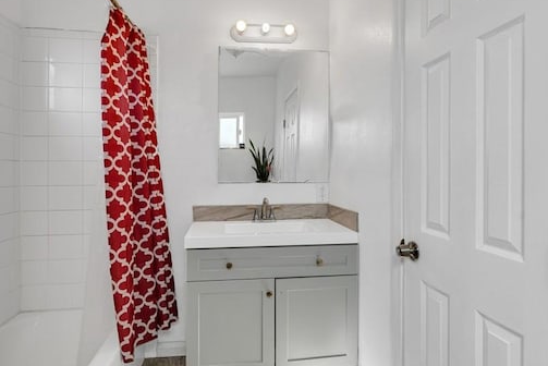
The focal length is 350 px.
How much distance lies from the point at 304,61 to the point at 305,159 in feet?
2.20

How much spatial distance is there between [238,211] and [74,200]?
38.7 inches

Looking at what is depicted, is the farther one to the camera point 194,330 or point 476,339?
point 194,330

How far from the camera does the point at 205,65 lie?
2.30 metres

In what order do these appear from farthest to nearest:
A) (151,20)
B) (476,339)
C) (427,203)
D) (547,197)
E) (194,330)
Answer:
(151,20)
(194,330)
(427,203)
(476,339)
(547,197)

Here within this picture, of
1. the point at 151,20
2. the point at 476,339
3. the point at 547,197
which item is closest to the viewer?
the point at 547,197

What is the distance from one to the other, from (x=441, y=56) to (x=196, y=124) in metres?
1.56

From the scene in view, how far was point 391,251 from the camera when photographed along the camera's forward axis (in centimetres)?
150

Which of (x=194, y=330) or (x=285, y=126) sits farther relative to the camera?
(x=285, y=126)

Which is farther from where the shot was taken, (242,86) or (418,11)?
(242,86)

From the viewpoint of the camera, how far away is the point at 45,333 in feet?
5.46

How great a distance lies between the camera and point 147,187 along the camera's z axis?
198 centimetres

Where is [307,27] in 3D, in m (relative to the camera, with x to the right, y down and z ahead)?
(0.23, -1.08, 2.40)

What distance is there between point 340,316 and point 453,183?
1.05m

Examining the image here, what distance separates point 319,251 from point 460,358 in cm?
84

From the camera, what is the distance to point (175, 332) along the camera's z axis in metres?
2.29

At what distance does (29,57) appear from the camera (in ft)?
4.95

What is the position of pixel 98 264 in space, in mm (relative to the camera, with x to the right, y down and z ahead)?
(-876, 405, 1697)

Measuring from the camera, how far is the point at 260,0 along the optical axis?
236 cm

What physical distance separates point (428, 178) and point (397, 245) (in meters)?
0.33

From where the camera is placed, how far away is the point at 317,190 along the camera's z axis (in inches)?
95.5

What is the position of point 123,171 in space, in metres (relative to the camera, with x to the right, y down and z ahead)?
(-0.73, -0.06, 1.66)

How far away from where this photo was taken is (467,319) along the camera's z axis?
108cm
